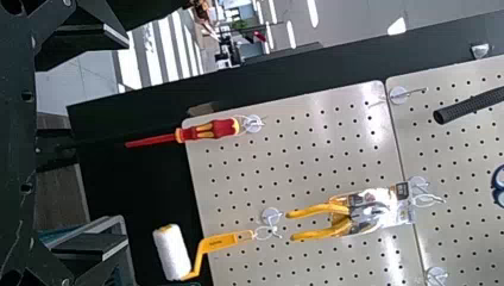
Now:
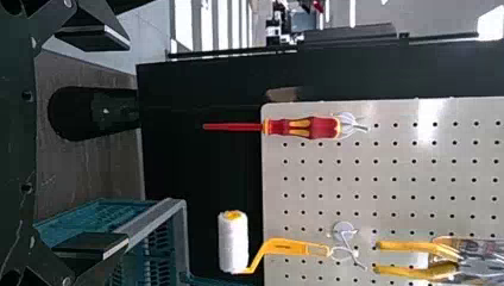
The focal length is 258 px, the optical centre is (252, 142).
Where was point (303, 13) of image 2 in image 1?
[248, 44]
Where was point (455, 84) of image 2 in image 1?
[334, 79]
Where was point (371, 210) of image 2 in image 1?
[289, 192]
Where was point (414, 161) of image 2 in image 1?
[314, 144]
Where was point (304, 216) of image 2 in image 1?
[236, 210]
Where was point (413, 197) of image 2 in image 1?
[319, 174]
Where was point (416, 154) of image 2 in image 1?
[314, 138]
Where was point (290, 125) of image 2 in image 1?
[197, 130]
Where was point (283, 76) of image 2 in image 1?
[199, 95]
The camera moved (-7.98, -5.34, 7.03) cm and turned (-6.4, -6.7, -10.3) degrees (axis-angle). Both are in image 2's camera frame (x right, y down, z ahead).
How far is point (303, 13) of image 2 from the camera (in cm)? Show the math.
Match in image 1: (248, 44)
Lens distortion: small
With the camera's turn undone = (248, 44) rotated by (6.4, 6.7, 10.3) degrees = (300, 12)
Disparity in x = 300 - 303 = -3 px, too small to triangulate
Depth ≈ 724.0 cm
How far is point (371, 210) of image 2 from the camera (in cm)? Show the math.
Match in image 1: (289, 192)
Lens distortion: small
With the camera's turn undone = (289, 192) rotated by (6.4, 6.7, 10.3) degrees = (312, 172)
Disparity in x = 312 - 371 = -59 px
Pixels from centre = 312 - 252 = 60 px
Depth = (focal length · move right - pixels from centre · move ahead) / disparity = (258 · (-7.98) - 60 · 7.03) / (-59) = (-2058.84 - 421.8) / (-59) = -2480.64 / (-59) = 42.0 cm
